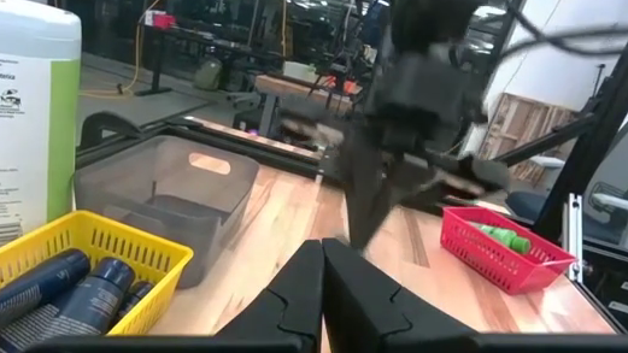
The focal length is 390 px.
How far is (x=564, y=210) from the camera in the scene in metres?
0.678

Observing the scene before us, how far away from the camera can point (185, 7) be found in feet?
13.940

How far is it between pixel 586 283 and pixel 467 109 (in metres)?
0.632

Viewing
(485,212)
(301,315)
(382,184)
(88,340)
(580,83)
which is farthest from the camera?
(580,83)

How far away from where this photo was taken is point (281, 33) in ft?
14.100

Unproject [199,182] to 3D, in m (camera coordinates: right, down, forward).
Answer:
(-0.152, 0.008, 0.509)

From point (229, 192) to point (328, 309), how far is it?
1.413 ft

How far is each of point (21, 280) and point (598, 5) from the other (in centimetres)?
464.6

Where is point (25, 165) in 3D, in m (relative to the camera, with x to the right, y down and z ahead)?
(-0.219, -0.008, 0.281)

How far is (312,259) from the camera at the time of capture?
3.54 inches

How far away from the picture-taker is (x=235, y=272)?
1.332 feet

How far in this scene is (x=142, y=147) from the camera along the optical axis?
45.7 centimetres

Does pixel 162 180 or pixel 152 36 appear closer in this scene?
pixel 162 180

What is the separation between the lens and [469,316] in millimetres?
447

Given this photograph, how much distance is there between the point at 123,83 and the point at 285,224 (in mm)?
4244

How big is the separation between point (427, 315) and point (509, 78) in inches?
184.90

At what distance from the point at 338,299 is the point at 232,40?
4607 mm

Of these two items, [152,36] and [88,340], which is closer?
[88,340]

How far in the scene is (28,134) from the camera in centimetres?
27.5

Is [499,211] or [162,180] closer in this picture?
[162,180]

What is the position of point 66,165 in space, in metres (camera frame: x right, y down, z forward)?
(-0.208, -0.009, 0.314)

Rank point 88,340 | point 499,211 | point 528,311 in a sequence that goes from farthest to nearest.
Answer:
1. point 499,211
2. point 528,311
3. point 88,340

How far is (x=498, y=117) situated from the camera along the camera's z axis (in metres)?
4.420
